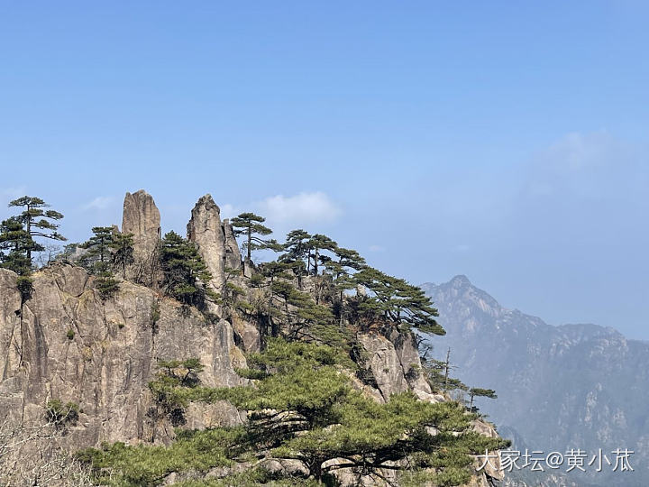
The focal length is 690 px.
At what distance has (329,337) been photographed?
64.1m

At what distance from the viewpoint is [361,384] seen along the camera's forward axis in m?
66.3

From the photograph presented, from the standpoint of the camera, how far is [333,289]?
244 feet

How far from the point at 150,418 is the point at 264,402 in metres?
31.0

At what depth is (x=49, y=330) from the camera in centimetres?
5144

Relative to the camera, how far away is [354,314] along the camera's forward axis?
242 ft

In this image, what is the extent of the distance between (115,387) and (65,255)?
15.2 metres

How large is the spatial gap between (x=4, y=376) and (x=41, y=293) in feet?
21.7

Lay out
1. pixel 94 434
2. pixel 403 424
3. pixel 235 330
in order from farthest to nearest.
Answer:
pixel 235 330 > pixel 94 434 > pixel 403 424

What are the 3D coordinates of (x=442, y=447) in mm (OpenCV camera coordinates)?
(4627, 8030, 26953)

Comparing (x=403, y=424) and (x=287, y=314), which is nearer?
(x=403, y=424)

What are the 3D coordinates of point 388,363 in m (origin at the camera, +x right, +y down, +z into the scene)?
(6.52, 12.18, 69.38)

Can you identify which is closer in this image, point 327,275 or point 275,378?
point 275,378

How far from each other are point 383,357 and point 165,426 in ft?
80.1

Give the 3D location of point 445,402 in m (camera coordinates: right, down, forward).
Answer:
(4.82, 6.32, 27.23)

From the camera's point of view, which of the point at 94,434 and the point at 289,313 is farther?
the point at 289,313

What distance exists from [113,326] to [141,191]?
45.1 ft

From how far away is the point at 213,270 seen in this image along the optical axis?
6375 centimetres

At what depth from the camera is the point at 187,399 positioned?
33.4 metres

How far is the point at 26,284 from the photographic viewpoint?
50.4 meters

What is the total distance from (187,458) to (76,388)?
2860cm

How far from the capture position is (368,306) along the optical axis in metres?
70.4

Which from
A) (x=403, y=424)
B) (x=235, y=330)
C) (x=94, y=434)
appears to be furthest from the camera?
(x=235, y=330)
